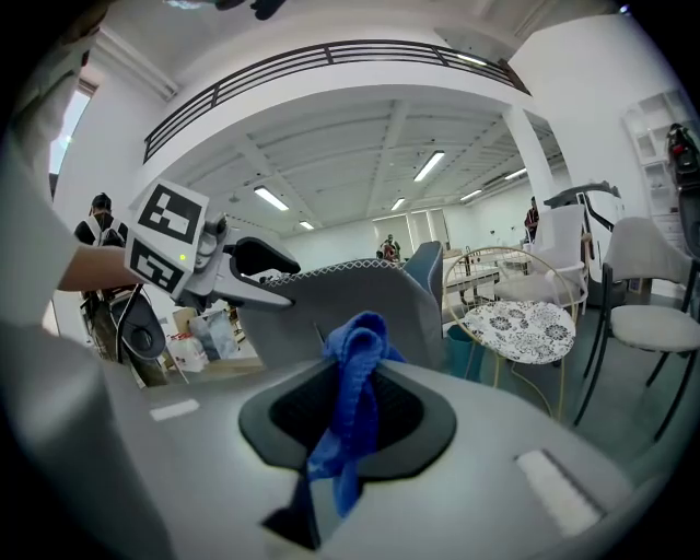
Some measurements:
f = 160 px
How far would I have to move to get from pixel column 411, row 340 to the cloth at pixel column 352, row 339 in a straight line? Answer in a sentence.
The distance of pixel column 411, row 340 from the cloth at pixel column 352, row 339 is about 0.20 metres.

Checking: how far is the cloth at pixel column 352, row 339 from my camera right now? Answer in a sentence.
The depth of the cloth at pixel column 352, row 339 is 0.10 metres.

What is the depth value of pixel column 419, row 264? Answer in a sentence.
The z-distance from the camera to pixel column 419, row 264 is 0.91 metres.

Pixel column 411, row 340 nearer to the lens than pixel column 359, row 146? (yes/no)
Yes

